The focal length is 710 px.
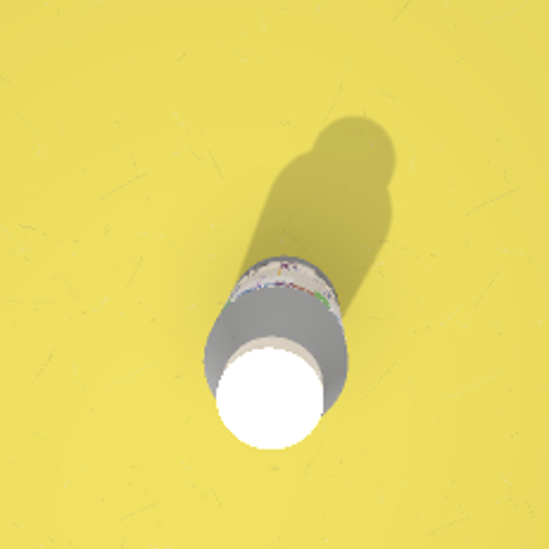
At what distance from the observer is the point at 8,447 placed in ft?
1.071

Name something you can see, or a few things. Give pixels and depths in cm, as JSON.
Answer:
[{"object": "bottle", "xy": [276, 362], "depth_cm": 19.5}]

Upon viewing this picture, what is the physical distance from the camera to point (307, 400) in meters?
0.196

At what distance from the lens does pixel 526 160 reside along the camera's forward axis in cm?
29.5

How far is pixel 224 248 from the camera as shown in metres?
0.307

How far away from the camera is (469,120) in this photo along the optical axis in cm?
29.4

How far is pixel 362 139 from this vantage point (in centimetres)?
29.7
